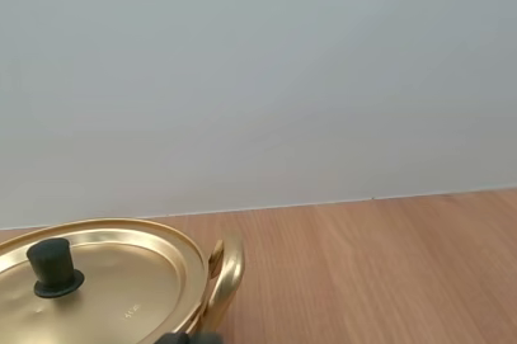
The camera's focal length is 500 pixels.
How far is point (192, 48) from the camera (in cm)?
42.3
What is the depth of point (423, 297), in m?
0.356
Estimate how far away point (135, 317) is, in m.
0.244
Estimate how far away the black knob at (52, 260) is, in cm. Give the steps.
True size ≈ 3.1 cm
Endpoints: (46, 239), (62, 295)
Size in the image = sqrt((62 - 46)^2 + (295 - 239)^2) = 58 px
Depth = focal length * true size / size in the image = 500 * 3.1 / 58 = 26.7 cm
